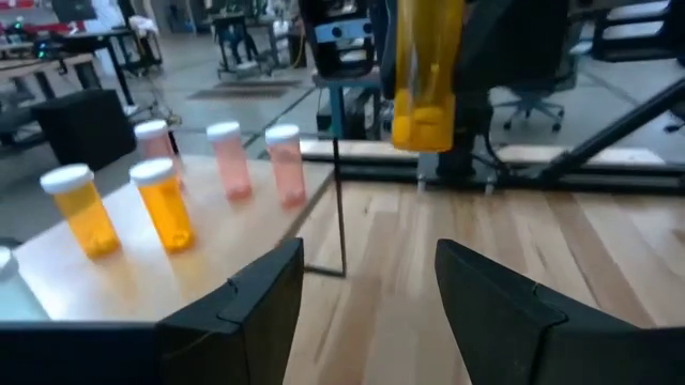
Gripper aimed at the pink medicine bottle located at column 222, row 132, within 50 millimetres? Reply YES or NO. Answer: NO
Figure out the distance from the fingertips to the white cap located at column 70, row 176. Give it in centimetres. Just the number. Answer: 22.2
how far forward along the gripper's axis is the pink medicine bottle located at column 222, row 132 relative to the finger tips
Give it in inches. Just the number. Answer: 7.4
